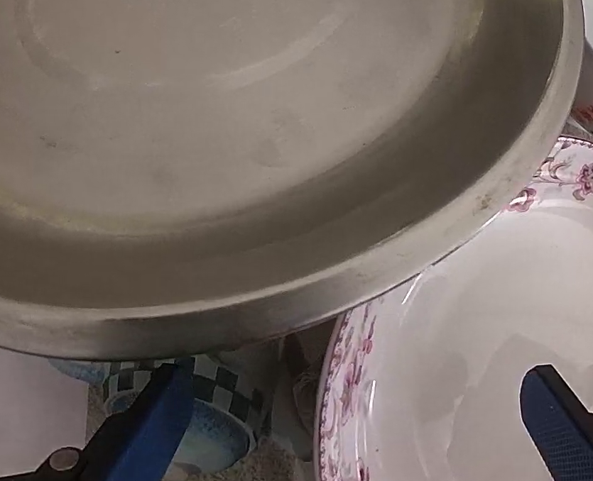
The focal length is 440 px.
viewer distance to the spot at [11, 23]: 10 cm
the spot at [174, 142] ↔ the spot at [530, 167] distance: 8 cm
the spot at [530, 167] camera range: 8 cm
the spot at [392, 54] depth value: 12 cm
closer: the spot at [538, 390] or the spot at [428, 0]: The spot at [538, 390]
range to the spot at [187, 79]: 11 cm
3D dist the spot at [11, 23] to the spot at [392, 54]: 12 cm
